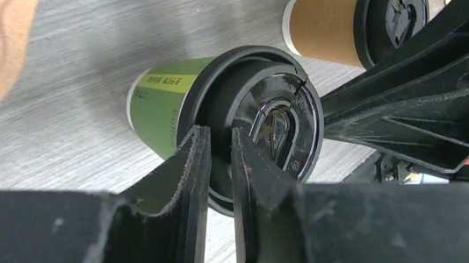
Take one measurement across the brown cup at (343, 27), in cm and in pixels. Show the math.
Actual size ~ 12.3 cm
Endpoints: (288, 46), (426, 1)
Size in pixels = sqrt((426 - 288)**2 + (46 - 1)**2) = 145 px
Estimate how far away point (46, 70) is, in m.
0.211
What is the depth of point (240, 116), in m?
0.157
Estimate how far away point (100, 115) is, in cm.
23.6
